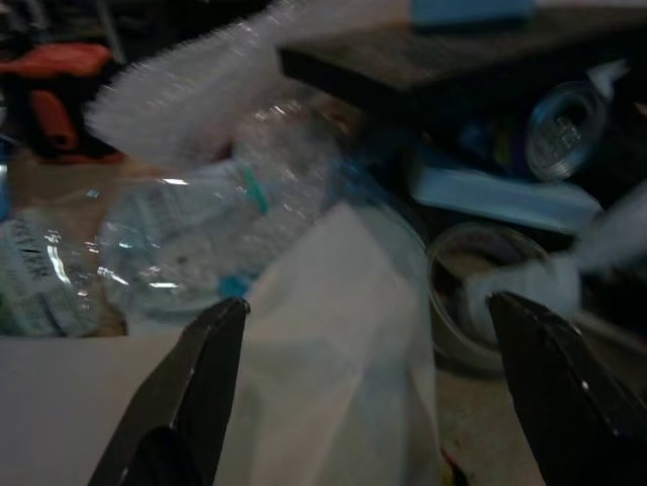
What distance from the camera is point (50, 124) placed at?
37.5 centimetres

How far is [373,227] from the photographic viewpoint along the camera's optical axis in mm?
211

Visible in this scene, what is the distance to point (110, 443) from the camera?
0.062m

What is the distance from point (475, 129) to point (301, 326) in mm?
163

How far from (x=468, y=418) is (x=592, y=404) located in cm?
13.5

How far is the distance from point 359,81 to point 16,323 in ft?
0.666

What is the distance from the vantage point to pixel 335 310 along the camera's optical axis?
160mm

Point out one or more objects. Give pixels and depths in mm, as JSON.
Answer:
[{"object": "white plastic bag", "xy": [324, 335], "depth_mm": 147}]

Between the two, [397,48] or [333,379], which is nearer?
[333,379]

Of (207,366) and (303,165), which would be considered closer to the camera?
(207,366)

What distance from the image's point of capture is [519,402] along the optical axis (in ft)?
0.304

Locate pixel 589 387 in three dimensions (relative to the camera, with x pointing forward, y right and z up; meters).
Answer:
(0.070, 0.045, -0.024)

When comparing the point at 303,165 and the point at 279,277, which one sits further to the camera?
the point at 303,165

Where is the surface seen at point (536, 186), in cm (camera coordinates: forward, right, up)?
(23.5, 12.2, 3.3)

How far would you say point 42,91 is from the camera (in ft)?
1.162

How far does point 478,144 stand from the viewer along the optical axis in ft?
0.788

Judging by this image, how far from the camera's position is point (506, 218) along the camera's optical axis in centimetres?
24.2

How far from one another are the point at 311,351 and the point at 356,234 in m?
0.077
